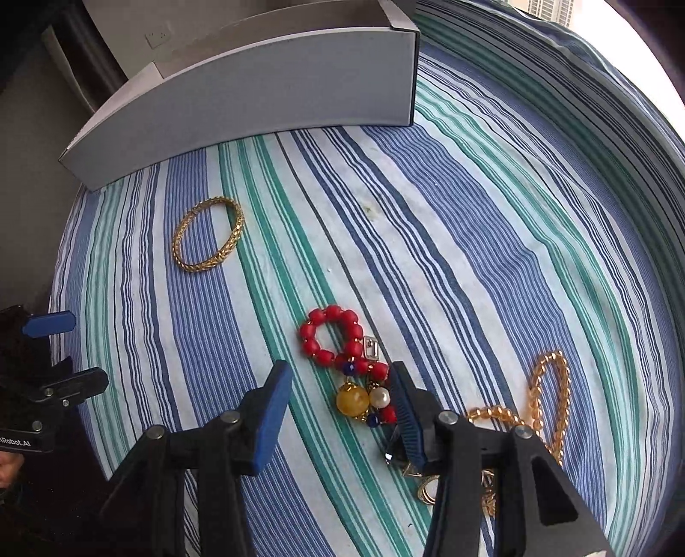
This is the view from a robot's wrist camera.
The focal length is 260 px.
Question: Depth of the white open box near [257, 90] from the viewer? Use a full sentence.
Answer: The distance from the camera to the white open box near [257, 90] is 167mm.

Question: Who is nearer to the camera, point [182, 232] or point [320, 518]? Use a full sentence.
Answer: In the comparison between point [182, 232] and point [320, 518], the closer to the camera is point [320, 518].

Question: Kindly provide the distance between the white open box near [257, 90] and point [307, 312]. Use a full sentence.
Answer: distance from the white open box near [257, 90] to point [307, 312] is roughly 194mm

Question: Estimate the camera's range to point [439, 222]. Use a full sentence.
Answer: The range from the camera to point [439, 222] is 165mm.

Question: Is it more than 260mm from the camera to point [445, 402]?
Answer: no

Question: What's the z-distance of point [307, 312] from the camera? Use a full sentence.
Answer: The range from the camera to point [307, 312] is 156mm.

